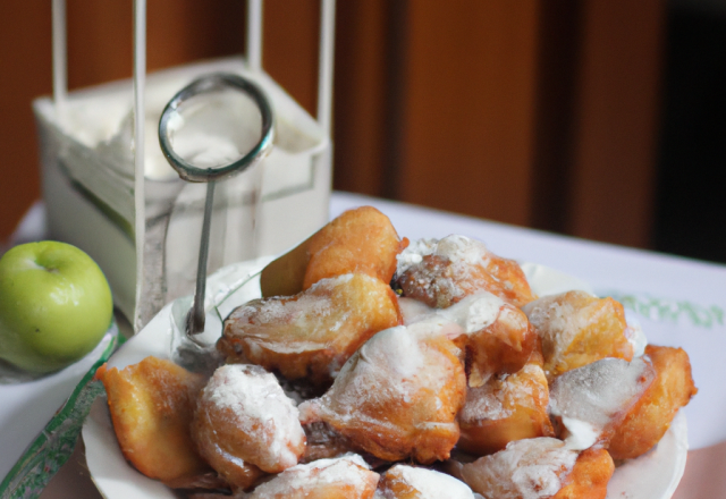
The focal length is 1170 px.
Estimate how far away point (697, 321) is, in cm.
78.0
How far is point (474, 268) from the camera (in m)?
0.59
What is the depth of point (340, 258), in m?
0.57
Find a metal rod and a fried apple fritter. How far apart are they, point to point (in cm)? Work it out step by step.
Metal rod: pixel (201, 268), depth ≈ 60.0 cm
Fried apple fritter: pixel (310, 326), depth ≈ 54.2 cm
Gap in the image plane ≈ 6.4 cm
Depth gap = 60.0 - 54.2 = 5.8 cm
Distance = √(gap in the image plane² + depth gap²) = √(6.4² + 5.8²) = 8.6 cm
